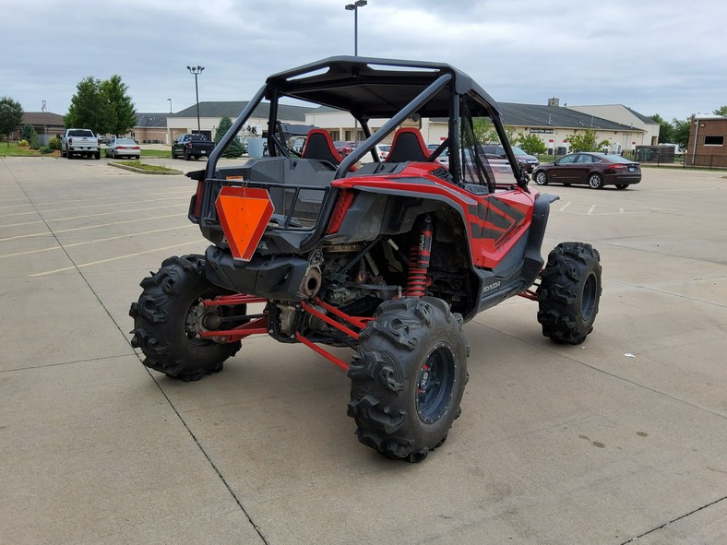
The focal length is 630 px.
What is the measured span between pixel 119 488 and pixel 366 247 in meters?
1.91

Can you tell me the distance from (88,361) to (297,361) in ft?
5.35

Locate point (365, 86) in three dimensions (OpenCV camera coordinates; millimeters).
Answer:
(17, -1375, 4656)

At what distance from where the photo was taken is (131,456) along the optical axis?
350cm

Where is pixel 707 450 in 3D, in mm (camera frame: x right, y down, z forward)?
(2024, 1048, 3702)

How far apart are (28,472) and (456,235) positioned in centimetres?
289

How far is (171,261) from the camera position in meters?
4.38

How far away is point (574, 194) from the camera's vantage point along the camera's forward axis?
76.1ft

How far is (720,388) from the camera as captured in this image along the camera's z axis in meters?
4.66

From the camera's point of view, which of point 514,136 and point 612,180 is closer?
point 612,180

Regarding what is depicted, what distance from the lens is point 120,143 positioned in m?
39.5

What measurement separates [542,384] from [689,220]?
1251cm

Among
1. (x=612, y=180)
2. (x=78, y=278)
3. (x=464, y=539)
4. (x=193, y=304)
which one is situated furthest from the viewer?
(x=612, y=180)

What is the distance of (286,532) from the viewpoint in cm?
285

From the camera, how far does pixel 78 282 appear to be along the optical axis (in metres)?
7.52

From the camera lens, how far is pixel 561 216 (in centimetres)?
1590

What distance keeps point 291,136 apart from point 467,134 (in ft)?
4.58

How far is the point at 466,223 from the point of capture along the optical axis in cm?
402

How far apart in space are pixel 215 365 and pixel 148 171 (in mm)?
24803

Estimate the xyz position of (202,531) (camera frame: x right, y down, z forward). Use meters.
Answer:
(-0.72, 1.16, 2.84)

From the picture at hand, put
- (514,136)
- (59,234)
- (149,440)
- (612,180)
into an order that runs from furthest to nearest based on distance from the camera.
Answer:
(514,136) → (612,180) → (59,234) → (149,440)

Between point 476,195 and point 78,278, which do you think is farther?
point 78,278

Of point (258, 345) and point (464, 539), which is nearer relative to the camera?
point (464, 539)
